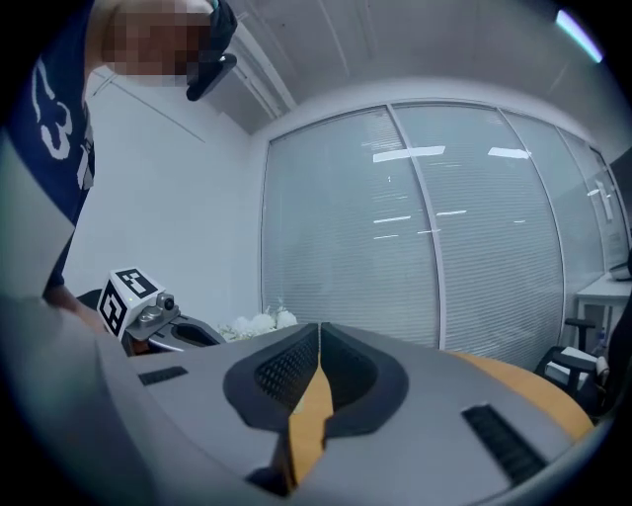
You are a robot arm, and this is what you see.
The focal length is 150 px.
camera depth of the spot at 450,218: 63.2 centimetres
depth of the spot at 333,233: 87.1 centimetres
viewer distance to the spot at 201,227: 87.0 centimetres
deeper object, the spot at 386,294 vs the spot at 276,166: The spot at 276,166
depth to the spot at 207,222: 91.3 centimetres
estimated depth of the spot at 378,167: 81.5 centimetres
